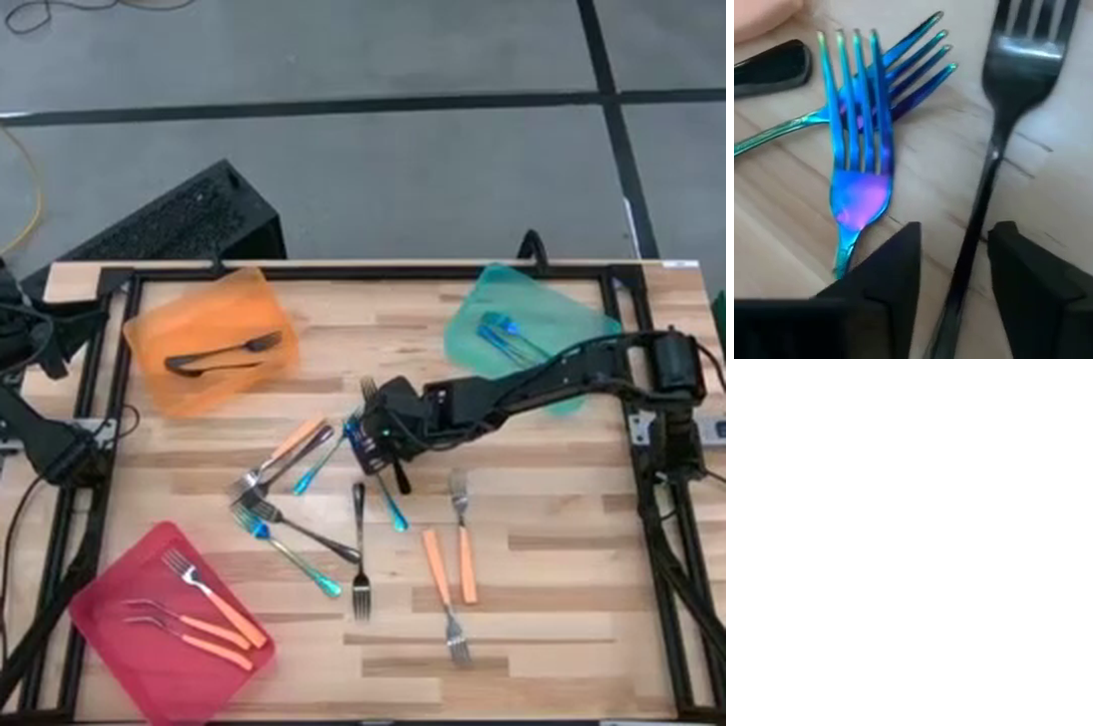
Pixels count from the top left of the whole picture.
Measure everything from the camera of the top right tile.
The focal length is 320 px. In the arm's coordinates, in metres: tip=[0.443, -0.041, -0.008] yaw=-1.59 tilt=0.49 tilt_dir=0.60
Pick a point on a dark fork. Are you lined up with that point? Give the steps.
Dark fork: at (1000, 131)
Where the gripper would land: (954, 235)
Offset right in the picture ≈ 0.016 m
Offset up in the picture ≈ 0.032 m
Picture right, in the arm's axes = (cos(yaw), sin(yaw)) = (cos(-1.59), sin(-1.59)) = (-0.019, -1.000)
Picture up, in the arm's axes = (-sin(yaw), cos(yaw)) = (1.000, -0.019)
Move = offset right · picture right + offset up · picture up = 0.016 · (-0.019, -1.000) + 0.032 · (1.000, -0.019) = (0.032, -0.017) m
Target = tip + move = (0.443, -0.041) + (0.032, -0.017) = (0.475, -0.058) m
Distance to move = √(0.032² + (-0.017)²) = 0.036 m
Lined up (within 0.02 m)? 0.036 ≥ 0.02, so no
